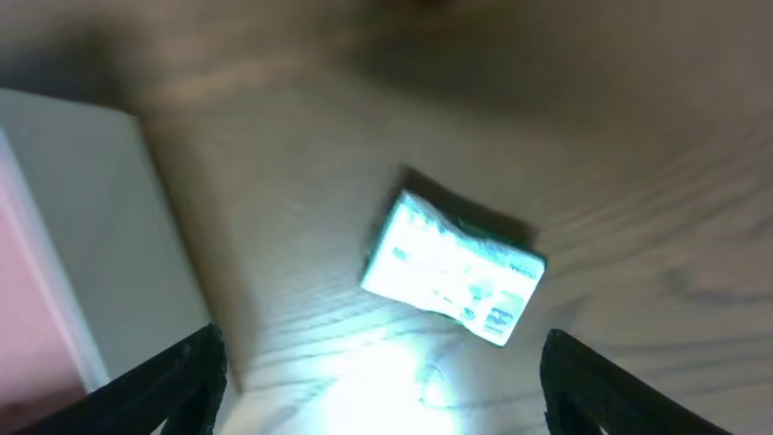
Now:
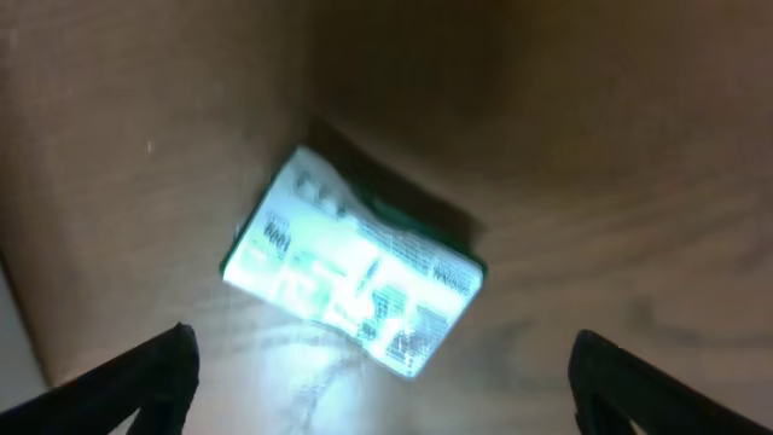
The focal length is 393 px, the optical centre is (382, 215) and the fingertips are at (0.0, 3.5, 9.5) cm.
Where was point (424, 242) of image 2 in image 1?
[499, 245]
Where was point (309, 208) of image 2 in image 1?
[420, 232]
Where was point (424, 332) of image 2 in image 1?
[508, 309]
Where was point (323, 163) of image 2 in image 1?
[422, 200]
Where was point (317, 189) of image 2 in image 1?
[423, 218]
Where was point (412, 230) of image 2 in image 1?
[489, 238]
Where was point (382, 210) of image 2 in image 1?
[466, 227]
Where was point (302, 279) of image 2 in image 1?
[419, 281]
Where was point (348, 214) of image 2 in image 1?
[447, 232]
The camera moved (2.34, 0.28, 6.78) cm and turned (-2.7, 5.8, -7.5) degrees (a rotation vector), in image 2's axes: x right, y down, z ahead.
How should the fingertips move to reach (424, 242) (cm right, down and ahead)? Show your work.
Match in image 1: (499, 245)
Lens distortion: small
Without the rotation = (499, 245) rotated by (2.7, -5.8, 7.5) degrees = (453, 238)
Disparity in x = 453 − 424 = 29 px
Pixels from centre = 453 − 382 = 71 px
Depth = (focal length × move right − pixels from centre × move ahead) / disparity = (393 × 2.34 − 71 × 6.78) / 29 = (919.62 − 481.38) / 29 = 438.24 / 29 = 15.1 cm
Right of the camera = (x − centre x) × depth / focal length = (424 − 382) × 15.1 / 393 = 1.6 cm
Down from the camera = (y − centre y) × depth / focal length = (242 − 215) × 15.1 / 393 = 1.0 cm
From the fingertips = (right, down, depth) − fingertips = (1.6, 1.0, 15.1) − (0.0, 3.5, 9.5) = (1.6, -2.5, 5.6) cm
If I closed now, would that point be between the fingertips? no
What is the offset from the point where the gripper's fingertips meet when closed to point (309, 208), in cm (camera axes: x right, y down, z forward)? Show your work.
Match in image 1: (420, 232)
Lens distortion: small
Without the rotation = (420, 232) rotated by (2.7, -5.8, 7.5) degrees = (379, 216)
Disparity in x = 379 − 309 = 70 px
Pixels from centre = 379 − 382 = -3 px
Depth = (focal length × move right − pixels from centre × move ahead) / disparity = (393 × 2.34 − (-3) × 6.78) / 70 = (919.62 − (-20.34)) / 70 = 939.96 / 70 = 13.4 cm
Right of the camera = (x − centre x) × depth / focal length = (309 − 382) × 13.4 / 393 = -2.5 cm
Down from the camera = (y − centre y) × depth / focal length = (208 − 215) × 13.4 / 393 = -0.2 cm
From the fingertips = (right, down, depth) − fingertips = (-2.5, -0.2, 13.4) − (0.0, 3.5, 9.5) = (-2.5, -3.7, 3.9) cm
If I closed now, would that point be between the fingertips? no
